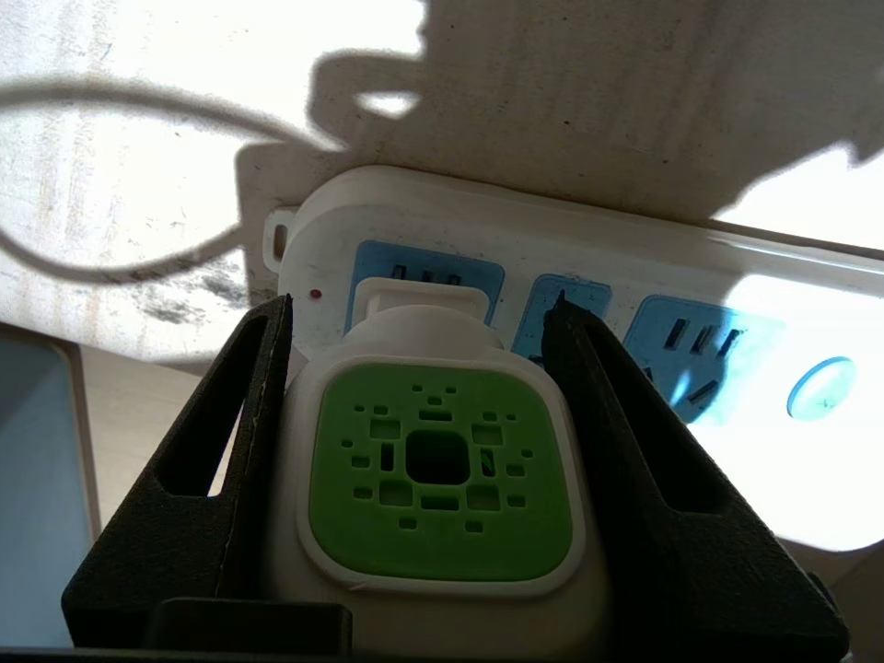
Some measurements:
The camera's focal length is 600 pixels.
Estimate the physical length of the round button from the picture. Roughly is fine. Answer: 19 mm
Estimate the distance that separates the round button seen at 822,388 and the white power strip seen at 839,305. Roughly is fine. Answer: 24 mm
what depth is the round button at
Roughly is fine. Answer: 150 mm
